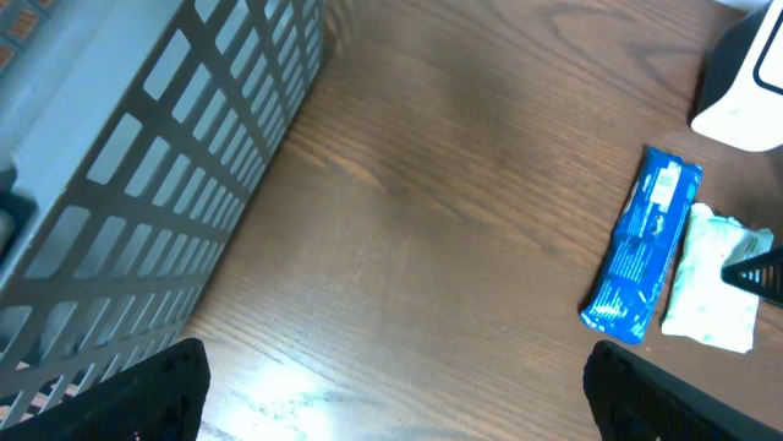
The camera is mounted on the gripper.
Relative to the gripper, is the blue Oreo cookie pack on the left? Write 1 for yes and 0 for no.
0
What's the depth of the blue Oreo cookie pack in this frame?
0.374 m.
